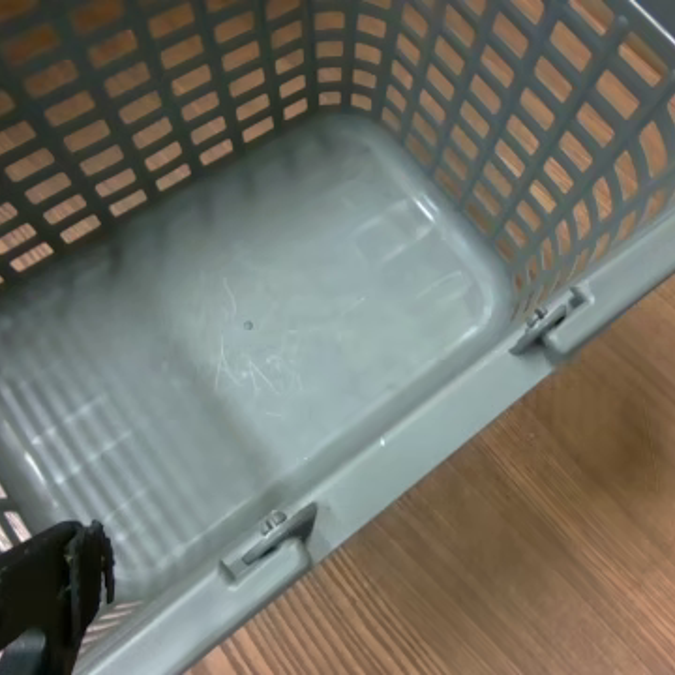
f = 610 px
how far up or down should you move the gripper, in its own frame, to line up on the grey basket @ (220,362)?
Down: 129mm.

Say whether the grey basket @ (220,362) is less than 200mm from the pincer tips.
No.

